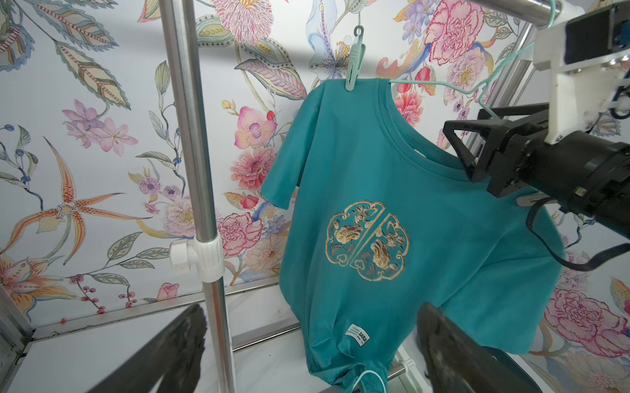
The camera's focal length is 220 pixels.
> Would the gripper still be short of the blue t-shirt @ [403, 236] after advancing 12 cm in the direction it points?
yes
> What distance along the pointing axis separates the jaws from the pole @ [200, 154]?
The approach depth from the fingertips to the pole @ [200, 154] is about 108 mm.
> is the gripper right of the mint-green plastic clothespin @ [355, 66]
no
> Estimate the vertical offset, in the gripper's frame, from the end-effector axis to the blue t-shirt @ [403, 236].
For the arm to point straight at the blue t-shirt @ [403, 236], its up/down shift in the gripper's own frame is 135 mm down.
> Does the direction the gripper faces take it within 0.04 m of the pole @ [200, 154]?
no
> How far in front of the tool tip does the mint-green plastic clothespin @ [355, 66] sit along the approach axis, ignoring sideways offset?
To be level with the mint-green plastic clothespin @ [355, 66], the gripper must still advance 317 mm.
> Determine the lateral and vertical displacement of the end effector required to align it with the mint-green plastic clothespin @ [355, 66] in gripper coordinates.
The alignment correction needed for the mint-green plastic clothespin @ [355, 66] in the tool frame is 66 mm right and 96 mm up.
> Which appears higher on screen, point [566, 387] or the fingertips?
In the frame, the fingertips appear higher than point [566, 387].
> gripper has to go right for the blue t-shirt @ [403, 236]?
yes
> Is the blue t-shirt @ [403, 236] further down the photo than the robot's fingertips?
No.
